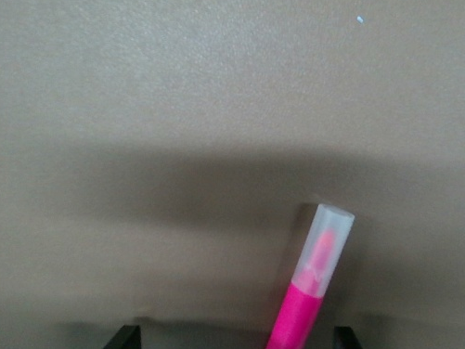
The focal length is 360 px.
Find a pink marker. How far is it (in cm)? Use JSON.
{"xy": [332, 223], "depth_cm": 14.0}
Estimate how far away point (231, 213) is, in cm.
14.2
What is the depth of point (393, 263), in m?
0.153
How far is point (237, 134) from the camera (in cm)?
13.4
